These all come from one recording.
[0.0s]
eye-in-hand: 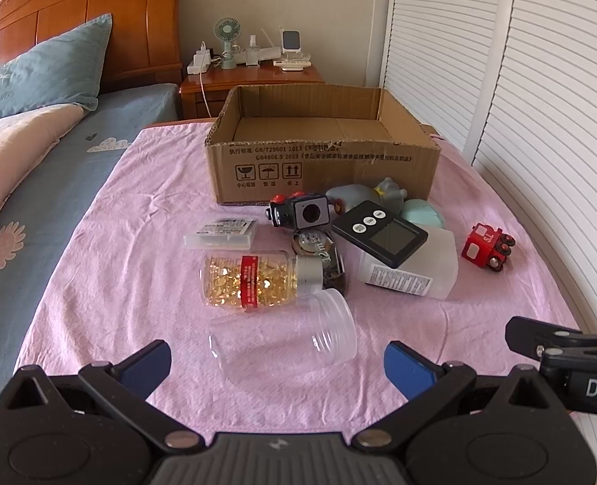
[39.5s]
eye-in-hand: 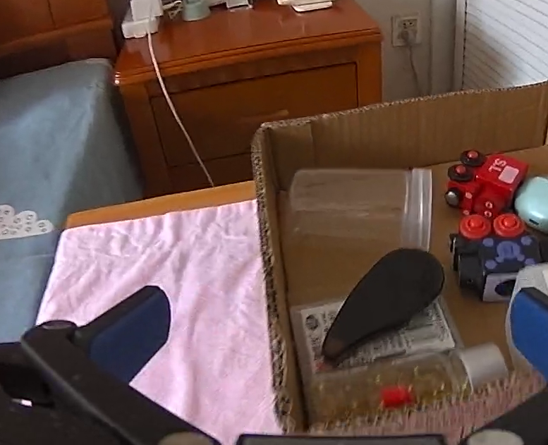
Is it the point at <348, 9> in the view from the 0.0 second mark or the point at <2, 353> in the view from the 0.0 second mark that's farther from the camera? The point at <348, 9> in the view from the 0.0 second mark
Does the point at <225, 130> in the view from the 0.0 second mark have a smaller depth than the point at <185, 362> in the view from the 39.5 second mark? No
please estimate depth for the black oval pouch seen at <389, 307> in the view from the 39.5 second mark ~27.7 cm
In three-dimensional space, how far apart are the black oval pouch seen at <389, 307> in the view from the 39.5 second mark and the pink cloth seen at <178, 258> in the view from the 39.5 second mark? ~17.6 cm
